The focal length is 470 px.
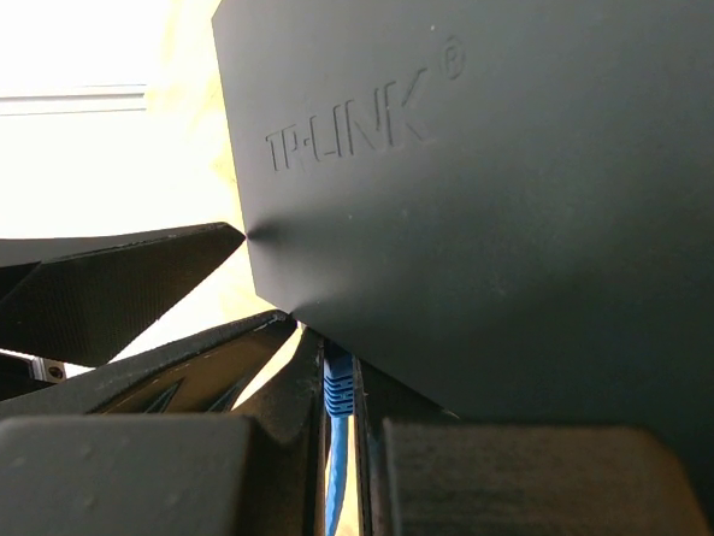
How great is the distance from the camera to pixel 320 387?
0.093 metres

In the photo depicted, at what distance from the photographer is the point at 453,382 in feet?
0.259

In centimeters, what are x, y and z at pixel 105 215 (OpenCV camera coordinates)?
(-34.8, -7.3, 63.5)

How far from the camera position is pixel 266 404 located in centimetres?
8.1

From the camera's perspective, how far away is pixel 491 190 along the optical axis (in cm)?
6.3

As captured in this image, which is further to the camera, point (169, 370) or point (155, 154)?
point (155, 154)

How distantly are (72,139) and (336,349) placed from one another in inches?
25.51

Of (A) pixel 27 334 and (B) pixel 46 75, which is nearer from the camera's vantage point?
(A) pixel 27 334

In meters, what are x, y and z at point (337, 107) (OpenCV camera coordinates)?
(-0.004, -0.032, 0.094)

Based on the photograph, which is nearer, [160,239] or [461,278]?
[461,278]

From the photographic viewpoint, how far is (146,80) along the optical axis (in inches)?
22.38

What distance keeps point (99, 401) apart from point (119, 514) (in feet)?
0.284

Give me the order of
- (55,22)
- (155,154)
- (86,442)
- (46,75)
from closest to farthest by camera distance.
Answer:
(86,442), (55,22), (46,75), (155,154)

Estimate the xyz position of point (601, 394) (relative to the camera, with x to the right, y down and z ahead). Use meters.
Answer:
(0.029, 0.015, 0.055)

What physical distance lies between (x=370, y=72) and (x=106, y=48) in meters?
0.483

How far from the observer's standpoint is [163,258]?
15.3 centimetres

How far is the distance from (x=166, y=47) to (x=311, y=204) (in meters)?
0.364

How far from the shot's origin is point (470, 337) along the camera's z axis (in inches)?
2.86

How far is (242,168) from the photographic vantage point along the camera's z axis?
0.157 metres

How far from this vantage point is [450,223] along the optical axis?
0.234 feet

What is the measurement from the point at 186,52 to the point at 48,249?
0.244 meters

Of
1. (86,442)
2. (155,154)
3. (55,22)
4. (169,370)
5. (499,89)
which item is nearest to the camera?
(86,442)

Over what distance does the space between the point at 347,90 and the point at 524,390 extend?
6.2cm
